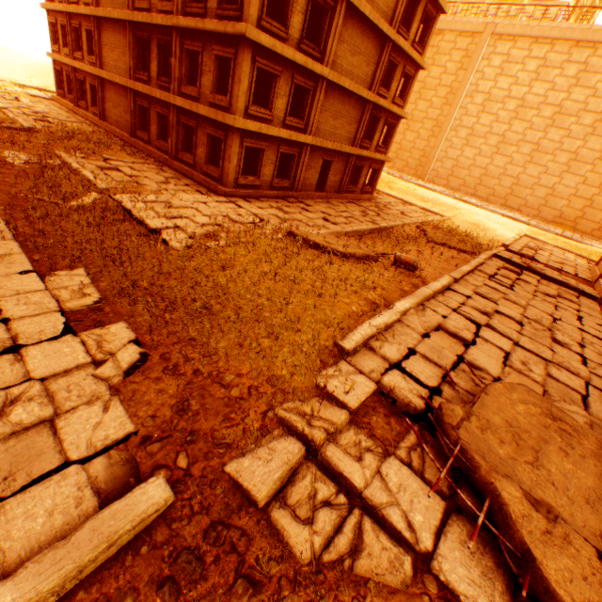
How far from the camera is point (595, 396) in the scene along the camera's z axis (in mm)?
6973

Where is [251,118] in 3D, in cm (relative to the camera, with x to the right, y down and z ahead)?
(-229, -844, 1396)

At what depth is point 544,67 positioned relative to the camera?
34531mm

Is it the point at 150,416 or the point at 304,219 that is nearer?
the point at 150,416

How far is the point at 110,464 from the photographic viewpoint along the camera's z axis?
3930mm

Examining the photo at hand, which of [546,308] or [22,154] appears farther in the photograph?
[22,154]

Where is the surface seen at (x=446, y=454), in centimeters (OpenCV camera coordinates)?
(204, 216, 423)

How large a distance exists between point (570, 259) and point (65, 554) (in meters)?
31.3

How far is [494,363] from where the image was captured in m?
6.89

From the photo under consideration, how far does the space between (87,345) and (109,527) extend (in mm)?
3208

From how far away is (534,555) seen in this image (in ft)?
9.89

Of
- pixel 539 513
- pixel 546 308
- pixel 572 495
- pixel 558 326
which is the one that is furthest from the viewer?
pixel 546 308

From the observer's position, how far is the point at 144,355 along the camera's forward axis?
18.0ft

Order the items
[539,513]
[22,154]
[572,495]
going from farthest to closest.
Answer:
[22,154], [572,495], [539,513]

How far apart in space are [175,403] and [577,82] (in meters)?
50.2

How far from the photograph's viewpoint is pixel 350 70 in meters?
16.8

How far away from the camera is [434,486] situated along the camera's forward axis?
3.33 metres

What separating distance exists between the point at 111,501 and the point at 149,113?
20.7m

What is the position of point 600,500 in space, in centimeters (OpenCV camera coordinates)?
(382, 255, 383)

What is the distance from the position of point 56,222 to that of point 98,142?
34.3 ft

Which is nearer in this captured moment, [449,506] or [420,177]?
[449,506]

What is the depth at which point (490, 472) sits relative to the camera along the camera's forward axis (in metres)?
3.73

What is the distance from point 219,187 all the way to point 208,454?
43.6ft
